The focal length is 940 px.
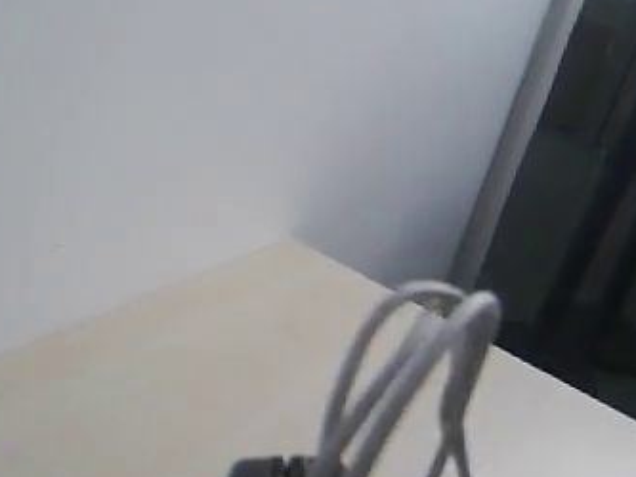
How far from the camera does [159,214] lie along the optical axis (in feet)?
2.491

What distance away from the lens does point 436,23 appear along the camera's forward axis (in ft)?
3.411

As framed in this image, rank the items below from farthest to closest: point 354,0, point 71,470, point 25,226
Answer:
point 354,0 > point 25,226 > point 71,470

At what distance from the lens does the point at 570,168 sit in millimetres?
3745

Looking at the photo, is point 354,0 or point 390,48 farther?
point 390,48

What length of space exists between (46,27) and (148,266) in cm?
25.6

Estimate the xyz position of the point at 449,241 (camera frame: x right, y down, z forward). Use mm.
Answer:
(196, 5, 1412)

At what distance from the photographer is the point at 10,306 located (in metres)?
0.657

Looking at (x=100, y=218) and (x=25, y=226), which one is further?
(x=100, y=218)

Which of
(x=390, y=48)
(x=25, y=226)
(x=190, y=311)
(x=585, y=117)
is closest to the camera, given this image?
(x=25, y=226)

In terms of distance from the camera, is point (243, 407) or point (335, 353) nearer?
point (243, 407)

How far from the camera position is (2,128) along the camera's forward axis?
579mm

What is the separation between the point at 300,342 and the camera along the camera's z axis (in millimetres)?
794

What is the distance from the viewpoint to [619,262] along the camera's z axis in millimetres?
2497

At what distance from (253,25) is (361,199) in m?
0.362

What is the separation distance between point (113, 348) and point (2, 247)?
0.432 feet

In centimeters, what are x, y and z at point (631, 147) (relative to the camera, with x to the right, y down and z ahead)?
(72.4, -20.8, 223.6)

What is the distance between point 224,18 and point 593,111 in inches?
117.40

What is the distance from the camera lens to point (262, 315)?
0.817 meters

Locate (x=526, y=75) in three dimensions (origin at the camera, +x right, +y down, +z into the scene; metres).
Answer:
(0.295, -0.231, 1.365)

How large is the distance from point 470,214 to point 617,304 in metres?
1.240

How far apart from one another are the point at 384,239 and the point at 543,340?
1.339 m

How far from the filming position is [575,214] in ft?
11.157
